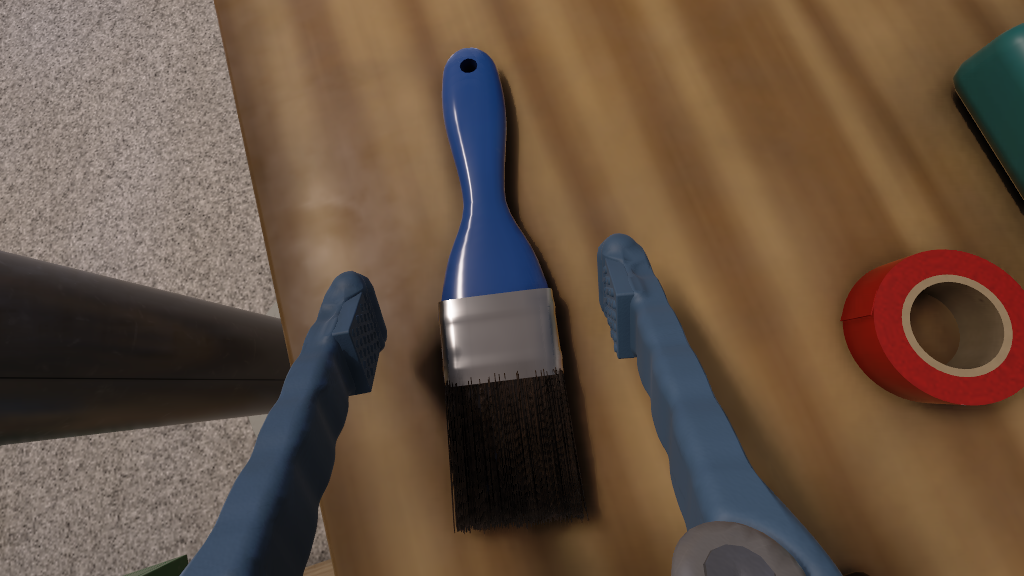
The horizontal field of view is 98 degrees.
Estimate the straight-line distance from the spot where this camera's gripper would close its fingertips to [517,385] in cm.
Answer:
4.2

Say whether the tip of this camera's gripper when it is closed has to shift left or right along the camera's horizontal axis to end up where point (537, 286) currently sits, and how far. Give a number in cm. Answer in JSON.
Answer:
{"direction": "right", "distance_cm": 2.0}

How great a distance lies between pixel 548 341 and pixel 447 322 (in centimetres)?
4.4

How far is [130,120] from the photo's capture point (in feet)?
4.20

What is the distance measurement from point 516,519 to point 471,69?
211mm

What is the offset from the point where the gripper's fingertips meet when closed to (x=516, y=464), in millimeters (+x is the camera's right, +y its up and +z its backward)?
(11, -70, -5)

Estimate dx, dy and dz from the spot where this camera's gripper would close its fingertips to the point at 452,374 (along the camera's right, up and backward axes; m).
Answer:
(-0.016, -0.035, -0.012)

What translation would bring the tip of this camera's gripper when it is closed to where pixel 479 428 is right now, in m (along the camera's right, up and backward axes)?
(-0.004, -0.056, -0.007)

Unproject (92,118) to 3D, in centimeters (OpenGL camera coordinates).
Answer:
(-120.4, 48.7, -128.9)

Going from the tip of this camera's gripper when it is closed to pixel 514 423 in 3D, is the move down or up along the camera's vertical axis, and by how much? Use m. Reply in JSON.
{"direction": "down", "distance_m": 0.054}

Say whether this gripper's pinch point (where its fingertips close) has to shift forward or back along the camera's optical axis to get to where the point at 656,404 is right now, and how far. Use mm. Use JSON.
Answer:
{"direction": "back", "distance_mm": 66}

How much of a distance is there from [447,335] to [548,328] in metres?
0.04

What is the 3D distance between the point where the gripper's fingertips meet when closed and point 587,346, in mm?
57

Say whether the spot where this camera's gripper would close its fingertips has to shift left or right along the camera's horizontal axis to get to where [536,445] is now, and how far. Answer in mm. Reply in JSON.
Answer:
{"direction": "right", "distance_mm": 19}

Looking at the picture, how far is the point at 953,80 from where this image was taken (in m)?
0.21

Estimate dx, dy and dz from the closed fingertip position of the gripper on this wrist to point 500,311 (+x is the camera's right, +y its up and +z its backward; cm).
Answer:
(0.4, -0.9, -1.6)

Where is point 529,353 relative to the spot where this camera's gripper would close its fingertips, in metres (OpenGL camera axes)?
(0.017, -0.026, -0.012)

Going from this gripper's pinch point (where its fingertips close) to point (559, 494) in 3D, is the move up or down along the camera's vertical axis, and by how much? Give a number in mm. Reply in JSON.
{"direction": "down", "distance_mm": 81}

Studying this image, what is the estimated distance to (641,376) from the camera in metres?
0.13

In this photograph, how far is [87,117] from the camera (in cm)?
129.0
